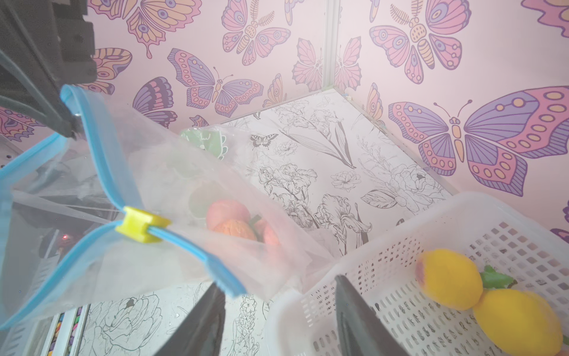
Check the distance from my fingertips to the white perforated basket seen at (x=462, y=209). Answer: 32 cm
